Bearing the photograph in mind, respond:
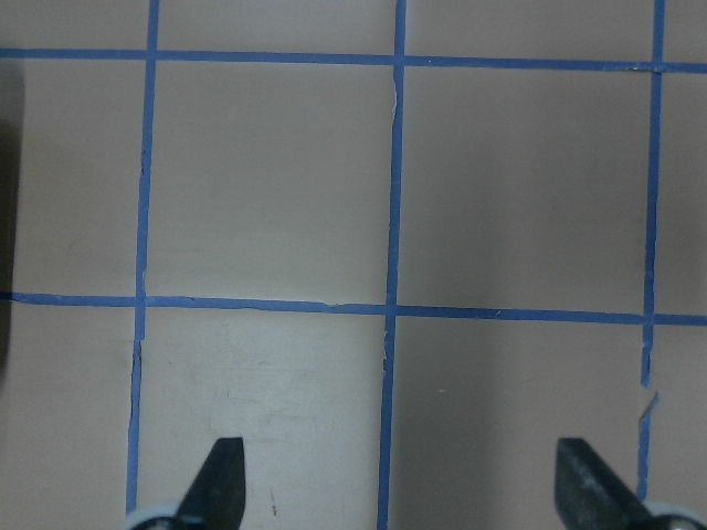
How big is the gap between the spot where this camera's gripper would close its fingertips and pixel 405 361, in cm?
32.7

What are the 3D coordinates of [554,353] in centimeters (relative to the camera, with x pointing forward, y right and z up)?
(48.1, 18.5, -8.1)

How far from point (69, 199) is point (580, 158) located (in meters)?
0.490

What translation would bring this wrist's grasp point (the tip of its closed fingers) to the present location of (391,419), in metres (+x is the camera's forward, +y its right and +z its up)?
(0.323, 0.021, -0.086)

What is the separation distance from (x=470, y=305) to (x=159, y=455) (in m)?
0.328

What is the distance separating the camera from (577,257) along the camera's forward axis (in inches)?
18.95

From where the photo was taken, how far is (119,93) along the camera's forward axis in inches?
19.47

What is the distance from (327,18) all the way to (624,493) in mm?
483

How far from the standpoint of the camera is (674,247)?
1.572ft

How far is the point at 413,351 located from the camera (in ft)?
1.588

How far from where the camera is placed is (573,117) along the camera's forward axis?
483mm

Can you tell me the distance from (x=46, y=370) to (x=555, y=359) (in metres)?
0.485

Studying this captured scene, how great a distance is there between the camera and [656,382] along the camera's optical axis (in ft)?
1.568

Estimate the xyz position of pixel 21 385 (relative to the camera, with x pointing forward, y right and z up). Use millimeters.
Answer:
(493, -323, -115)

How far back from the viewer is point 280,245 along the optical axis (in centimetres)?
48.9

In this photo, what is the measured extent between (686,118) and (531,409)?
1.016 ft

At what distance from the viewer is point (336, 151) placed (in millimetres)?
489

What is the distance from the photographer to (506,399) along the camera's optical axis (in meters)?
0.481

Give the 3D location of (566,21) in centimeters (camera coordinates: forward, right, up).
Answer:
(48.4, 19.9, 23.3)

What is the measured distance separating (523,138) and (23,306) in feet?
1.656

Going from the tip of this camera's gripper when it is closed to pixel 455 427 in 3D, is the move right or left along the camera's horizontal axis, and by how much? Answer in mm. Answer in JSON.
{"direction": "right", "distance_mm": 81}

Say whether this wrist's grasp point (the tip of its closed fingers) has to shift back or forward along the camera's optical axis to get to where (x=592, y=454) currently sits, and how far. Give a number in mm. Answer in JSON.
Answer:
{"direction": "back", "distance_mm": 28}
